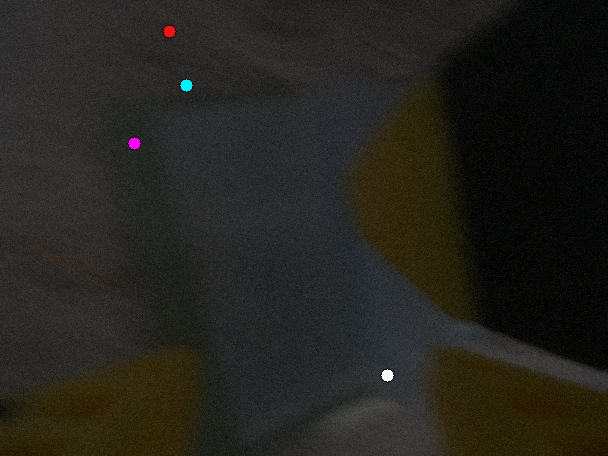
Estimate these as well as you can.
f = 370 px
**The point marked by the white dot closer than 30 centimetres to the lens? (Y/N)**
Y

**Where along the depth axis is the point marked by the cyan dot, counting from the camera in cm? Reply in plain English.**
11.8 centimetres from the camera.

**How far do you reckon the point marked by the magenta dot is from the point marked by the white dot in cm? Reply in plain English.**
They're about 10.2 centimetres apart.

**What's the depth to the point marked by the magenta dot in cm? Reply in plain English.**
The point marked by the magenta dot sits about 10.7 centimetres away.

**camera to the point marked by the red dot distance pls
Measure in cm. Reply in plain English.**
About 11.8 centimetres from the camera.

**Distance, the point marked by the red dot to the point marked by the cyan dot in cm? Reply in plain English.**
approx 1.8 centimetres

